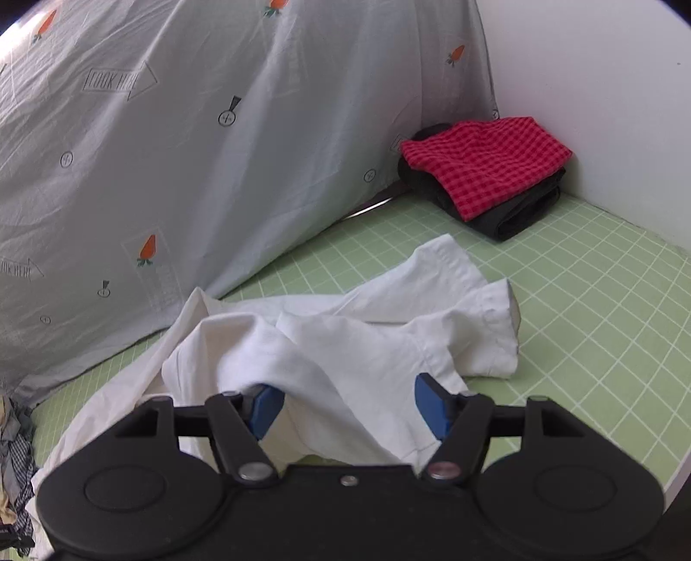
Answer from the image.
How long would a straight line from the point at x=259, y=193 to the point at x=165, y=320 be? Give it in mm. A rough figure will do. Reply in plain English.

approx 311 mm

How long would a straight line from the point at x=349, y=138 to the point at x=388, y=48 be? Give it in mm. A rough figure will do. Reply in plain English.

approx 182 mm

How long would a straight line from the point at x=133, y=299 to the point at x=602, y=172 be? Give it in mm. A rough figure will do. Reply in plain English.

approx 901 mm

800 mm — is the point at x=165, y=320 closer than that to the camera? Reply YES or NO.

YES

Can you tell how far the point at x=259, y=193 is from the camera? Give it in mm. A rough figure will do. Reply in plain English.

Depth: 496 mm.

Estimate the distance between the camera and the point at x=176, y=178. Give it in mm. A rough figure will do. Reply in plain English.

434 mm.

